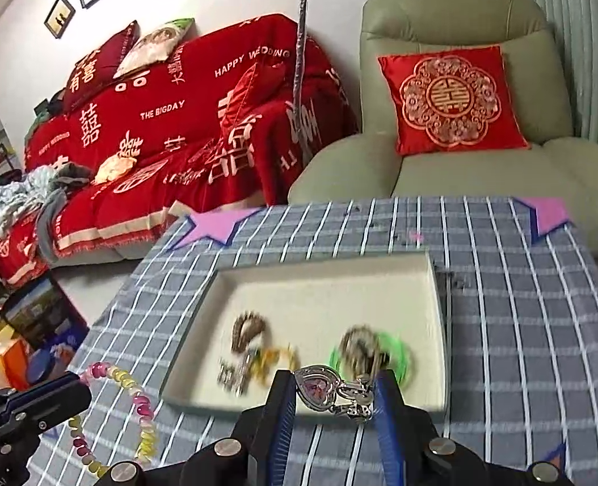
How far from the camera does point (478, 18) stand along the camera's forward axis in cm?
90.6

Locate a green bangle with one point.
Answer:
(395, 352)

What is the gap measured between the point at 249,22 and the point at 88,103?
3.698 feet

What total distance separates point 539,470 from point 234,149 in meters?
1.015

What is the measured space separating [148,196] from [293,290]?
99.8cm

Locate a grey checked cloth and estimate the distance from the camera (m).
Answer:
(522,315), 0.317 m

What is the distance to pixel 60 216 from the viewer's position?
58.67 inches

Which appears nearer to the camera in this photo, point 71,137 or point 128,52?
point 128,52

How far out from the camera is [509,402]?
246 mm

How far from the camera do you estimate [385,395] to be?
0.294 feet

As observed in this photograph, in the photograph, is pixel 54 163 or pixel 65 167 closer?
pixel 65 167

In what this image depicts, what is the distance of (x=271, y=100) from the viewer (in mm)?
1159

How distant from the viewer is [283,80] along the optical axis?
1256 mm

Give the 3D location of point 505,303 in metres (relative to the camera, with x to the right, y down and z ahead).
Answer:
(0.230, 0.062, 0.338)

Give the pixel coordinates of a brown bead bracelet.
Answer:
(247,330)

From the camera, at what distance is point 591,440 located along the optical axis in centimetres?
18.4

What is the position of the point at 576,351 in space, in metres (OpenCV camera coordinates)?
(0.282, 0.101, 0.259)

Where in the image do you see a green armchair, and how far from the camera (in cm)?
(462,174), 78.8 cm

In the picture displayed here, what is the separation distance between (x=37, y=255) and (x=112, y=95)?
994 mm

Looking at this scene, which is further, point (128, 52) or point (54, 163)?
point (54, 163)

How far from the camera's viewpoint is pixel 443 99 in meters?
0.901
